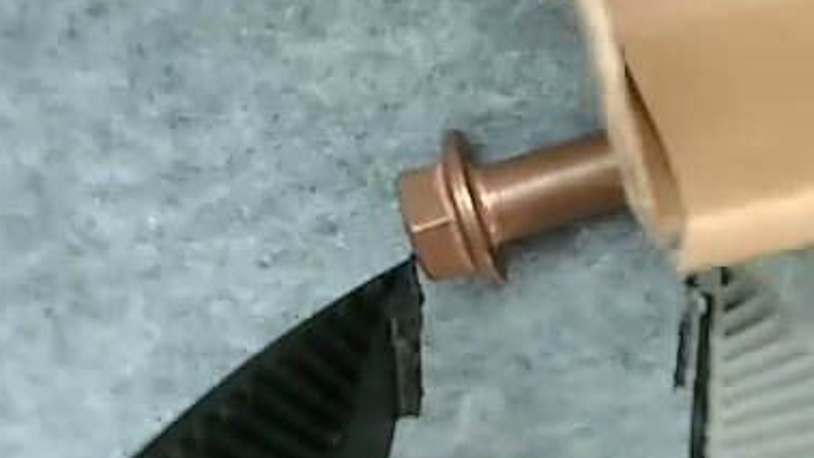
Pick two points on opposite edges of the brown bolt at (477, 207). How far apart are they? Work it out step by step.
Physical size ≈ 2.7 cm
Edge pixels: (399, 205), (605, 211)
Size in pixels = √((605 − 399)² + (211 − 205)²) = 206 px
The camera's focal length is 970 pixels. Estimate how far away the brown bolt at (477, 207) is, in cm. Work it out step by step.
Depth = focal length × physical size ÷ size in pixels = 970 × 2.7 ÷ 206 = 12.7 cm
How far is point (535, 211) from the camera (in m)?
0.12
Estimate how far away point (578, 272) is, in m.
0.13
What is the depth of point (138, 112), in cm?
13.0
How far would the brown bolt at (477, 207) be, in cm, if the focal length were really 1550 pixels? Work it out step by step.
Depth = focal length × physical size ÷ size in pixels = 1550 × 2.7 ÷ 206 = 20.3 cm
